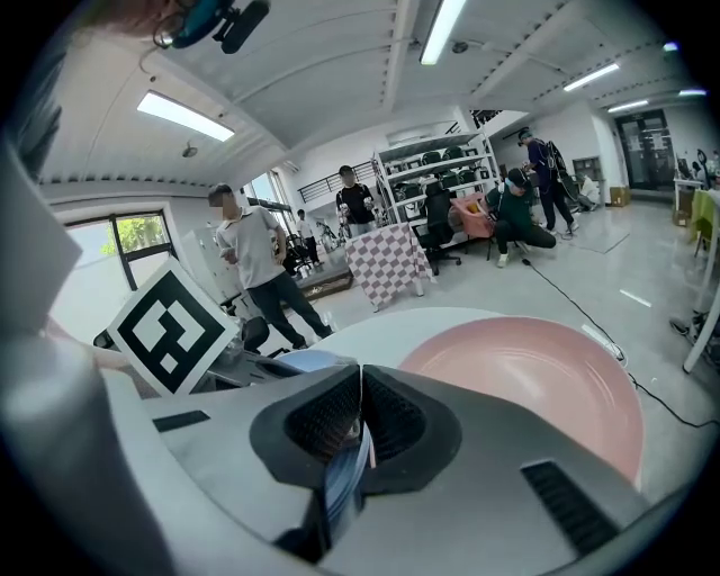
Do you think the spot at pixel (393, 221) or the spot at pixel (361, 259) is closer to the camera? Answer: the spot at pixel (361, 259)
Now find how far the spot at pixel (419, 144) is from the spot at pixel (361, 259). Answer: 2.15 m
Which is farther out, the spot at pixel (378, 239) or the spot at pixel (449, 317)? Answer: the spot at pixel (378, 239)
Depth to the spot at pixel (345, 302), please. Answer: 2.19 m
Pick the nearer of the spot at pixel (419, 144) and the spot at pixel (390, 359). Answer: the spot at pixel (390, 359)
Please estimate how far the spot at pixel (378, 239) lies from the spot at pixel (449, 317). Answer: 1.27 m
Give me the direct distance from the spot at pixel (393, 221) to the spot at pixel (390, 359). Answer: 2.91 m
